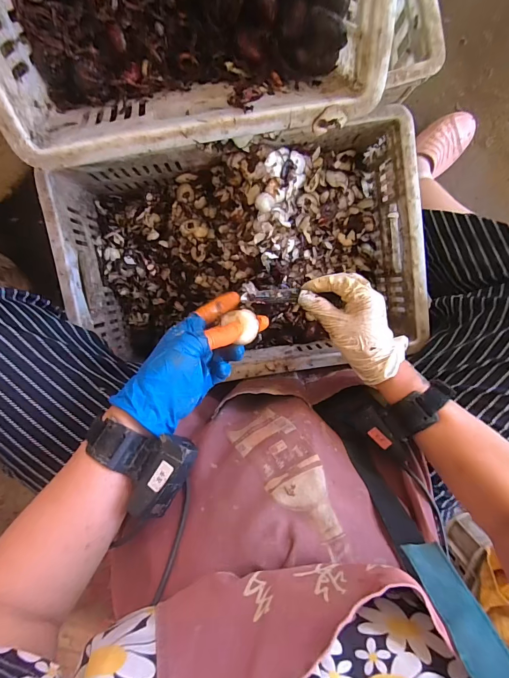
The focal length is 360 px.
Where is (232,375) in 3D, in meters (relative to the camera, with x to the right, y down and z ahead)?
(-0.029, 0.049, 0.487)

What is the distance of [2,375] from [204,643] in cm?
30.0

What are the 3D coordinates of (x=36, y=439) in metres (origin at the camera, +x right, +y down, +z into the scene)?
(-0.218, 0.101, 0.363)

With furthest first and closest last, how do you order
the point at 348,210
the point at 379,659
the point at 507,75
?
the point at 507,75 → the point at 348,210 → the point at 379,659

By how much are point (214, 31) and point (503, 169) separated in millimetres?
644

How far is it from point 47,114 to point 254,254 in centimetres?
27.3

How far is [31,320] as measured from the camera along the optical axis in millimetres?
391

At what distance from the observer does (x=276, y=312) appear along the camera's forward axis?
0.554 m

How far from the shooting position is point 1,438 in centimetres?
35.9

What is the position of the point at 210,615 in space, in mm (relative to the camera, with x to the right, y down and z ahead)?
(-26, 161, 211)

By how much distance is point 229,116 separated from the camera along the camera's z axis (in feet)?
1.117

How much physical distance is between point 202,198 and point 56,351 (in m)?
0.307

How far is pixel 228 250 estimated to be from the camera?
0.512 m

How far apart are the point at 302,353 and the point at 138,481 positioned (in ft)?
0.939

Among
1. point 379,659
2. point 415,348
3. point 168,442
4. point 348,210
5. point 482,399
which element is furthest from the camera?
point 348,210

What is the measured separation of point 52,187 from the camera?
452 mm

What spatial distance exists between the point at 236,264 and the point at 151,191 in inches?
7.51

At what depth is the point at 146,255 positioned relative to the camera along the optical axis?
0.582 metres

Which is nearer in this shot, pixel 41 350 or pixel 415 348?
pixel 41 350

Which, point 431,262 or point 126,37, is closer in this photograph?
point 126,37

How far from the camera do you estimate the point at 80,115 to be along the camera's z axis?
0.388 meters

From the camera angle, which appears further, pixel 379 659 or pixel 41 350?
pixel 41 350

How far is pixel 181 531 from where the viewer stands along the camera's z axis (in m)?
0.329
